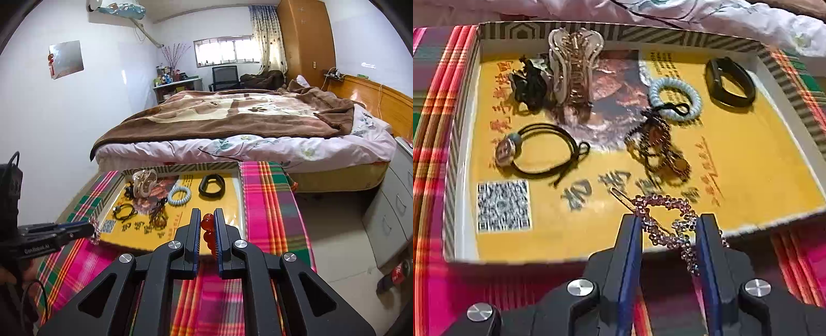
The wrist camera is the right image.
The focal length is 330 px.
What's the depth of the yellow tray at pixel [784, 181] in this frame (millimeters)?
The depth is 281 millimeters.
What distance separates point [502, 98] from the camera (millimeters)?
That's 276 millimeters.
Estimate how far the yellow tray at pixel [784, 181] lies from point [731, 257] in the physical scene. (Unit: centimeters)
About 22.1 centimeters.
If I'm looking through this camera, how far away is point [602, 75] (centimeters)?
It's 31.4 centimeters away.
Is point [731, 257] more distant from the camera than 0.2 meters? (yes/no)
no
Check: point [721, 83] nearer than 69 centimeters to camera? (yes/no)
yes
